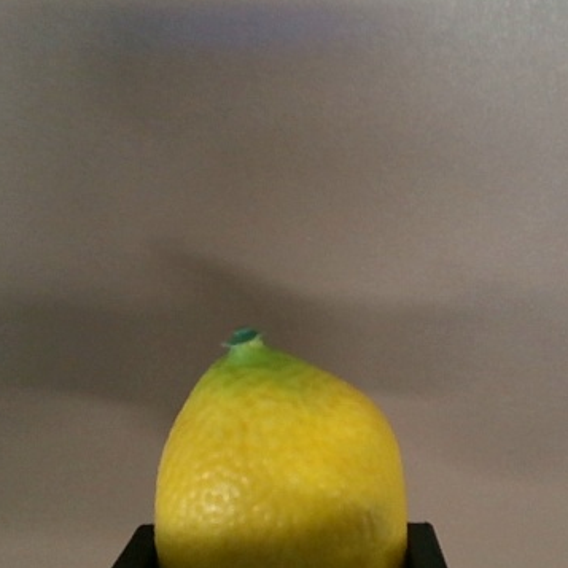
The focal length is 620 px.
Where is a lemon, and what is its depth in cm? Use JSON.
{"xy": [282, 506], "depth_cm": 12.3}
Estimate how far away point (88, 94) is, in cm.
18.8
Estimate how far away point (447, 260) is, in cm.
20.9
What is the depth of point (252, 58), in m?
0.181
